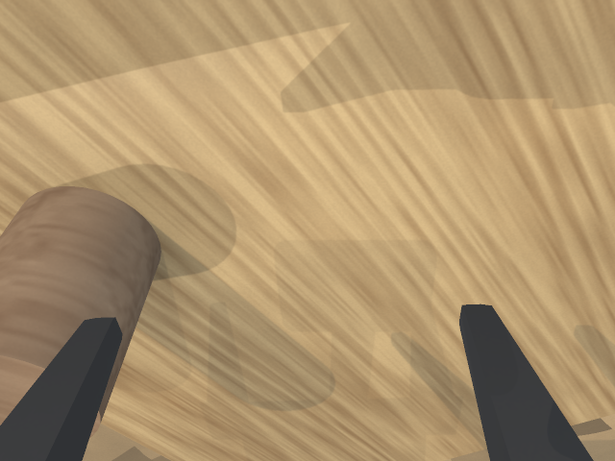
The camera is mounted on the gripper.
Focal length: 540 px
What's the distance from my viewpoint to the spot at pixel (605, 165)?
I'd estimate 14.8cm.
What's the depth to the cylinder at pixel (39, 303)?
13.4cm.
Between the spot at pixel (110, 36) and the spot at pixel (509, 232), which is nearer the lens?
Closer: the spot at pixel (110, 36)
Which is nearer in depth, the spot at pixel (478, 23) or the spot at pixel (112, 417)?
Closer: the spot at pixel (478, 23)
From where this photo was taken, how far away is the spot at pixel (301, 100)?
14.1cm, roughly.
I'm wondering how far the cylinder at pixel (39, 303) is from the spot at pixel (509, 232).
~13.2cm
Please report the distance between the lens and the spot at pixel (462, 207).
Roughly 16.1cm from the viewpoint.
